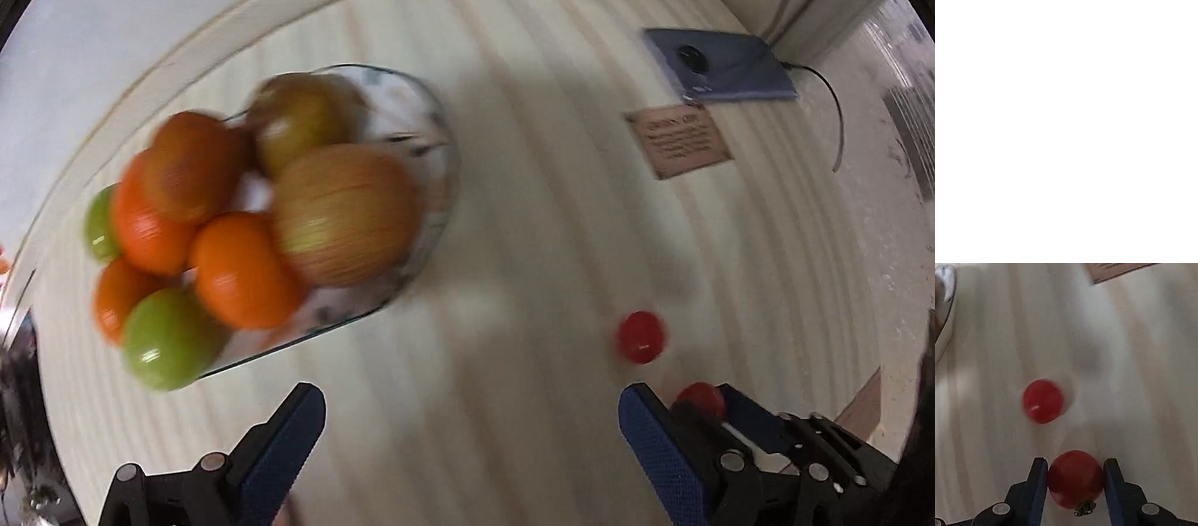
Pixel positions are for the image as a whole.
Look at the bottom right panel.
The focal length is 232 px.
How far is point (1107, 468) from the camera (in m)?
0.110
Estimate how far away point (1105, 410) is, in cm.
13.6
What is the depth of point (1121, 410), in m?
0.132
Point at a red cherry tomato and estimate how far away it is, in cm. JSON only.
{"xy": [1075, 478], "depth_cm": 11.1}
